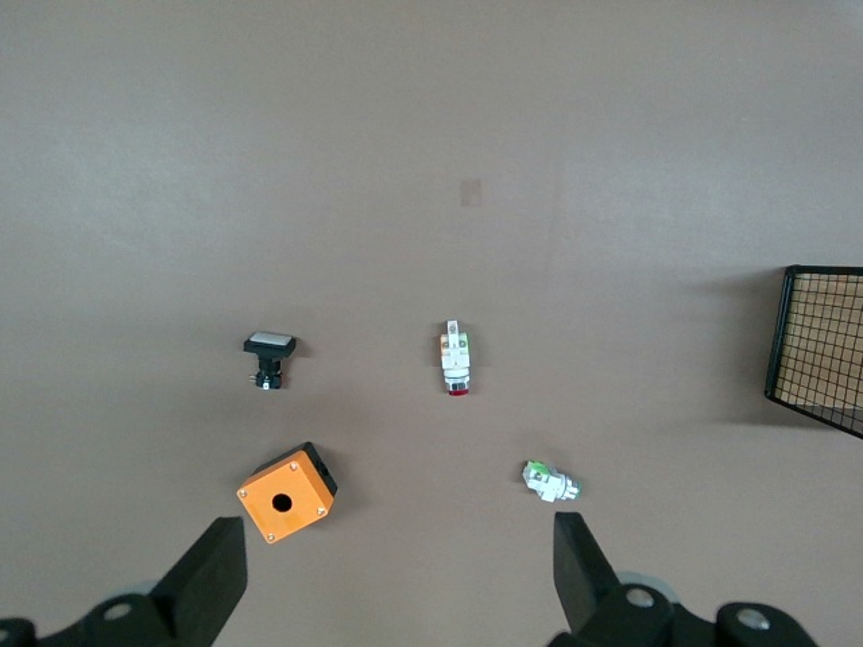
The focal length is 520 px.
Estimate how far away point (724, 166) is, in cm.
57.6
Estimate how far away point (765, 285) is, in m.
0.594
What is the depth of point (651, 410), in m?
0.614
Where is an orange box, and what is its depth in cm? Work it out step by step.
Pixel: (286, 492)
Endpoints: (271, 464), (306, 526)
Apparent size = sqrt((306 - 271)^2 + (526 - 464)^2) = 71 px
Actual size: about 7.7 cm
Depth = focal length * actual size / apparent size = 520 * 7.7 / 71 = 56.4 cm
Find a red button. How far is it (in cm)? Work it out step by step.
Pixel: (456, 360)
Endpoints: (452, 321), (458, 393)
Apparent size = sqrt((458 - 452)^2 + (393 - 321)^2) = 72 px
Actual size: about 8.1 cm
Depth = focal length * actual size / apparent size = 520 * 8.1 / 72 = 58.5 cm
